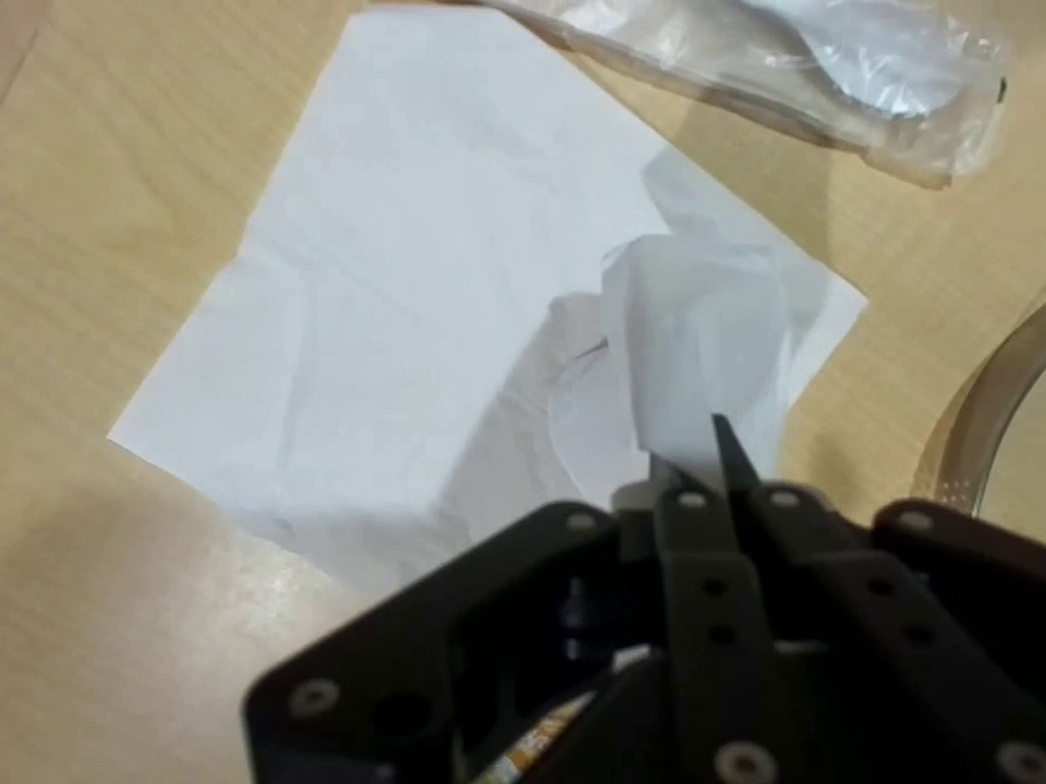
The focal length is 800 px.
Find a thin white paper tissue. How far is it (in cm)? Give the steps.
Position in the image: (347, 406)
Edges: (360, 589), (634, 117)
Size in the image = √((634 − 360)² + (589 − 117)²) = 546 px
Physical size ≈ 20.8 cm
Distance = focal length × physical size / size in the image = 800 × 20.8 / 546 = 30.5 cm
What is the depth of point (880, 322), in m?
0.301
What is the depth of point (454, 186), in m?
0.282
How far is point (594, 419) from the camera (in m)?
0.302
